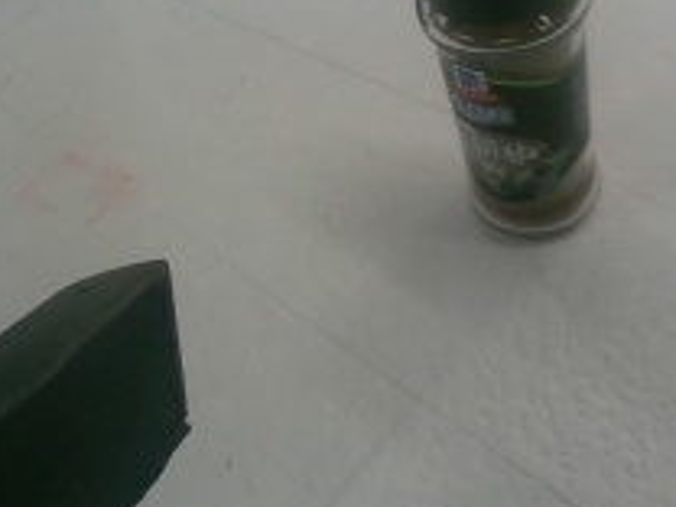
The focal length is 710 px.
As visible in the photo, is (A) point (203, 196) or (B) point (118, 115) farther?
(B) point (118, 115)

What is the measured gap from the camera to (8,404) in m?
0.066

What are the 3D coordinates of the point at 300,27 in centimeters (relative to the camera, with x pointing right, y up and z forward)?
(-1.5, 9.8, 31.1)

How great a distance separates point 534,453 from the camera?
0.175m

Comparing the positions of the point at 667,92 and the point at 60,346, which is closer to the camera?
the point at 60,346

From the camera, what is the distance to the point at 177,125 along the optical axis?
0.974ft

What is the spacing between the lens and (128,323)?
8.4cm

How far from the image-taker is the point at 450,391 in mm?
193

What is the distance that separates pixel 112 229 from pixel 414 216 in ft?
0.373

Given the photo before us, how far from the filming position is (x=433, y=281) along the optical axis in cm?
21.4

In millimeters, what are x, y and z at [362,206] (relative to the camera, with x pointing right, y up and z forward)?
(9, 16, 241)

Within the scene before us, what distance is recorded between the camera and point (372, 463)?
0.619 ft

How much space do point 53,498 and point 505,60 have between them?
12.5 centimetres

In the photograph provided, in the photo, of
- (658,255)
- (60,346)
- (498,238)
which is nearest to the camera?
(60,346)

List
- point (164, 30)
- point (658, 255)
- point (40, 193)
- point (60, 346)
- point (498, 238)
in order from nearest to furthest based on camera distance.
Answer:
point (60, 346), point (658, 255), point (498, 238), point (40, 193), point (164, 30)

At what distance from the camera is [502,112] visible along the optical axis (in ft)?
0.556

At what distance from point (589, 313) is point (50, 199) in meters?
0.211

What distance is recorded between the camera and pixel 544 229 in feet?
0.672

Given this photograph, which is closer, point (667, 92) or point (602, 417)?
point (602, 417)

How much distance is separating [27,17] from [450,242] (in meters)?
0.274

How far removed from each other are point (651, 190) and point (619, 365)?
61 millimetres

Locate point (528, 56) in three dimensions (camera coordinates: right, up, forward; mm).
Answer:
(43, 45, 154)

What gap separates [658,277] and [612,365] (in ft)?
0.101
